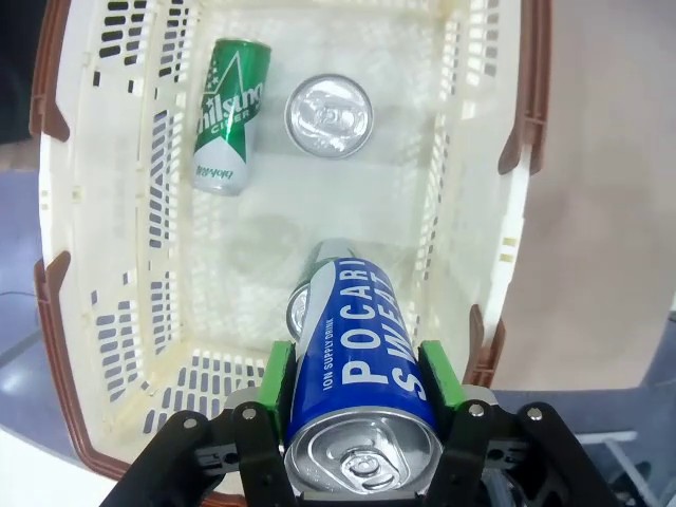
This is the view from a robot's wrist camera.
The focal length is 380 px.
A grasp on the silver-topped can located at [330, 115] requires a jaw opening of about 5 cm.
Seen from the camera, of the green can located at [227, 117] and the silver-topped can located at [330, 115] the further one is the green can.
